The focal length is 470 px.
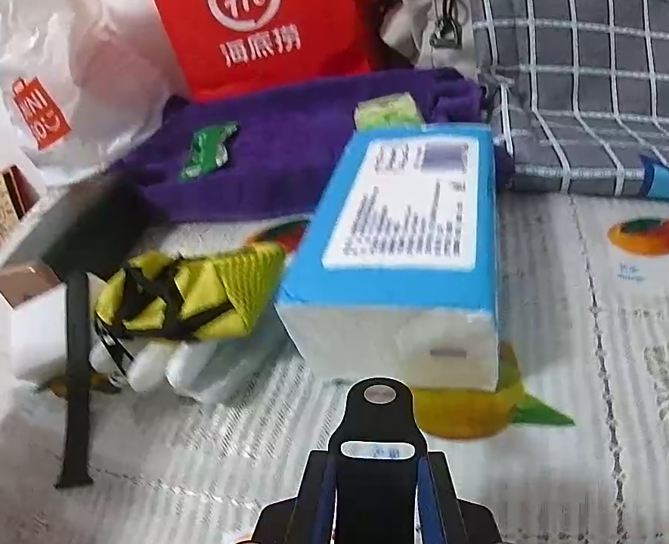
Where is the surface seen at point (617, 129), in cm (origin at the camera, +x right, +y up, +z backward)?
(23.3, 13.1, -33.0)

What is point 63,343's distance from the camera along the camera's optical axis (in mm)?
260

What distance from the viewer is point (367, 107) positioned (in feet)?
1.31

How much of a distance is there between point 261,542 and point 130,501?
0.16 m

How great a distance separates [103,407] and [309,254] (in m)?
0.16

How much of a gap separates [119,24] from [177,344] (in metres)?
0.62

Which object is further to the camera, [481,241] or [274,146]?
[274,146]

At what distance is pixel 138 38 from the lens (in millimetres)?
601

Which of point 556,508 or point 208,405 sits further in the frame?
point 208,405

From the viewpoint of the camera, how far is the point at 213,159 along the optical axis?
0.45m

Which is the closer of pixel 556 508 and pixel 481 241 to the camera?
pixel 556 508

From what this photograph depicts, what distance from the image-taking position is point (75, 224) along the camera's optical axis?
31.7cm

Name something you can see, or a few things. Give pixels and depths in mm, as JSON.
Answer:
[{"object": "grey checked cushion", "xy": [610, 52], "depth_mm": 333}, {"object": "blue tissue pack", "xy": [406, 241], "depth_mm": 197}]

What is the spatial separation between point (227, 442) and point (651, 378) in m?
0.20

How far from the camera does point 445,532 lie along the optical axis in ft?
0.25

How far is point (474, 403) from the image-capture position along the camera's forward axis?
0.19 metres

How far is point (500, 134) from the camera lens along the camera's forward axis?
12.60 inches

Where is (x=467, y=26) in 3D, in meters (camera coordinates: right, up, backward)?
(0.125, 0.253, -0.411)
